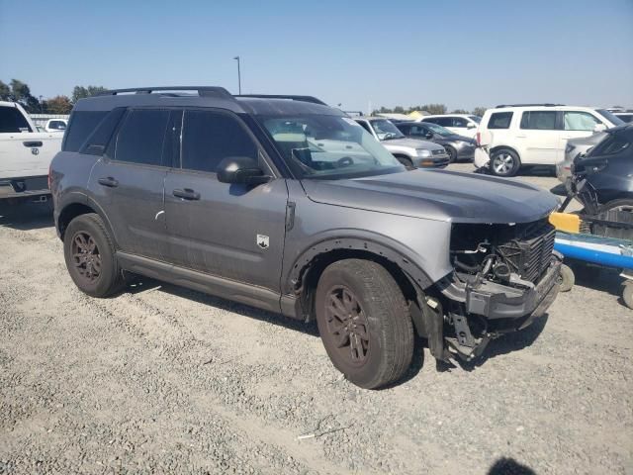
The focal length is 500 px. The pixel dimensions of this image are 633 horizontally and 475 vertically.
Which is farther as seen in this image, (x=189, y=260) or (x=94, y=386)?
(x=189, y=260)

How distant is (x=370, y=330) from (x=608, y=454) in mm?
1465

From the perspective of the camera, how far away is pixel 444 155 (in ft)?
42.2

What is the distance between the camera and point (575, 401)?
3.25m

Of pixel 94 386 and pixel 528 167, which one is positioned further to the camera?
pixel 528 167

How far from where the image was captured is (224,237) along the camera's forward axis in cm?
391

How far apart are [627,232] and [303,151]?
379 centimetres

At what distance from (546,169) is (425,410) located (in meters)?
14.7

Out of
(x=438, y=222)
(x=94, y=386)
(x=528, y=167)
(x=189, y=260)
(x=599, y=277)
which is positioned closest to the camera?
(x=438, y=222)

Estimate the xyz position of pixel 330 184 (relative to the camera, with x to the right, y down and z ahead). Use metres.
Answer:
(0.10, -0.37, 3.51)

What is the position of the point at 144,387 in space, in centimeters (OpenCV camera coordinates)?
(-118, 103, 347)

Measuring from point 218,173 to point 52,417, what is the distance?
189cm

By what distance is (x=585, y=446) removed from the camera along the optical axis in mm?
2807

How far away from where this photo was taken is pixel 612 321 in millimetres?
4523

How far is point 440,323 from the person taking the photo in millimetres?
3168

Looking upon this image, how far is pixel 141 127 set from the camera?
15.0ft

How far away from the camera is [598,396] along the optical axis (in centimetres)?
330

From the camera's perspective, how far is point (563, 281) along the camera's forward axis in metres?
5.16

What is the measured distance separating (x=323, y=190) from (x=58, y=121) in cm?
2224

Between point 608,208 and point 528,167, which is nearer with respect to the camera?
point 608,208

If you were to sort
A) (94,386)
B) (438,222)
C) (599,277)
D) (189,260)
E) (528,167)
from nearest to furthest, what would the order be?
(438,222)
(94,386)
(189,260)
(599,277)
(528,167)

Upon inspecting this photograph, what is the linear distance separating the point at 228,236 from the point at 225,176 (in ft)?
1.75

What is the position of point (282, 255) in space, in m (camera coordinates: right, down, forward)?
(-0.24, 0.13, 3.60)
